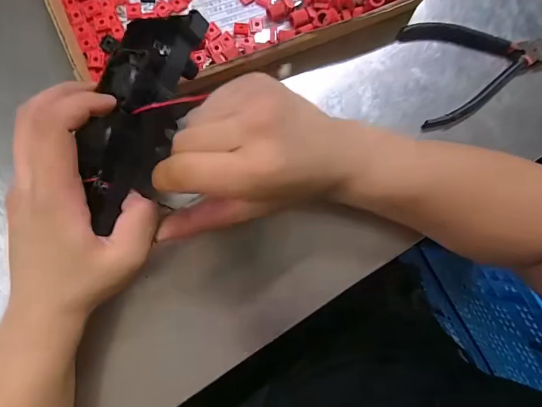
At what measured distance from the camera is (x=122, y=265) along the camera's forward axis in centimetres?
23.7

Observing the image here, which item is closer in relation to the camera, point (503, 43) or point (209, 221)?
point (209, 221)

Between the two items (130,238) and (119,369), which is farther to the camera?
(119,369)

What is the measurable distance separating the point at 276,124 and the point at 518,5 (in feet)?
1.070

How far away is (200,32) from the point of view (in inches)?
10.04

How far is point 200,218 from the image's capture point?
24.5 cm

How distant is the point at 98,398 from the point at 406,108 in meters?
0.377

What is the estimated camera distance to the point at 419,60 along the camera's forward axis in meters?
0.363

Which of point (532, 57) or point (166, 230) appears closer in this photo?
point (166, 230)

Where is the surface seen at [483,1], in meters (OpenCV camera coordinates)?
(0.205, -0.195, 0.380)

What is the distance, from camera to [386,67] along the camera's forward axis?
14.15 inches

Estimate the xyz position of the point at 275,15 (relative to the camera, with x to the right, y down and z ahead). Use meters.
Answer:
(0.003, -0.166, 0.338)

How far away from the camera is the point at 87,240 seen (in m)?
0.227

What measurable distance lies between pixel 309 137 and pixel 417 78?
18.8 cm

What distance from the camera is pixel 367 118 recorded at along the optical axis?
358mm

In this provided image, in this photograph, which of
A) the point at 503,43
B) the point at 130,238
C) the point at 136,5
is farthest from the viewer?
the point at 503,43

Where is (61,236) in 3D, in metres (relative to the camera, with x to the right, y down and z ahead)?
(-0.124, 0.020, 0.219)

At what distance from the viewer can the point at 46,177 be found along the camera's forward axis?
8.49 inches

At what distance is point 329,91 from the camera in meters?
0.357

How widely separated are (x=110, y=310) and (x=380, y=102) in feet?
1.040

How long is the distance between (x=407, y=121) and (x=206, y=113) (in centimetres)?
21.1

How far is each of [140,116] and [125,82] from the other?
2.6cm

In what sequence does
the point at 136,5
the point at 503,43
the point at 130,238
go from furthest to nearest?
1. the point at 503,43
2. the point at 136,5
3. the point at 130,238
